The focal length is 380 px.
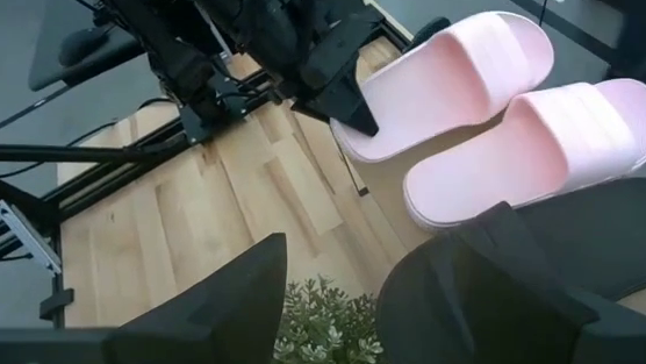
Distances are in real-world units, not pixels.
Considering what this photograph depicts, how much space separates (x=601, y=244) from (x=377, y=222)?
0.994 ft

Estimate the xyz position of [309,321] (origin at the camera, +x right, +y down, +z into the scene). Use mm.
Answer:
(-11, 115, 309)

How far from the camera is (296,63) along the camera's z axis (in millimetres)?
334

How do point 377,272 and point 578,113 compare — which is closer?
point 578,113

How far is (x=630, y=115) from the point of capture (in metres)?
0.32

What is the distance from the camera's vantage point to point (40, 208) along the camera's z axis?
717 mm

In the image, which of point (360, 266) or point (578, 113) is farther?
point (360, 266)

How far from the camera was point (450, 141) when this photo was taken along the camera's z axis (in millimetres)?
401

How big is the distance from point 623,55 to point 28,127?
3.31 metres

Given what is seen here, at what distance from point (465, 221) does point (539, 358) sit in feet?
0.90

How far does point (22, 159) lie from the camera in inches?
24.37

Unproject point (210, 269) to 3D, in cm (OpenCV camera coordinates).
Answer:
(-17.4, 13.6, 59.2)

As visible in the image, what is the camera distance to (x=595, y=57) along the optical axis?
60.00 inches

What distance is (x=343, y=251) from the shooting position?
539 mm

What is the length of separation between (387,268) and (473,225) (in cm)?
23.3

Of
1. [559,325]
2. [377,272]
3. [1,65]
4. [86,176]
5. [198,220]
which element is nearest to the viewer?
[559,325]

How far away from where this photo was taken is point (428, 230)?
1.159 ft

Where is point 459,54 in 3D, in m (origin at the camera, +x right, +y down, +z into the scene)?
(0.142, -0.133, 0.382)

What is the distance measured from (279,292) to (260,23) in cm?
27.2

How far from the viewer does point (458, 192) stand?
339mm

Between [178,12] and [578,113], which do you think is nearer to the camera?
[578,113]

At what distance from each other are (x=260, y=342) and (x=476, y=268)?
0.171 feet

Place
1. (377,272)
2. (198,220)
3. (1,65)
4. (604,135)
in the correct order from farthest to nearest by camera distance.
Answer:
(1,65)
(198,220)
(377,272)
(604,135)
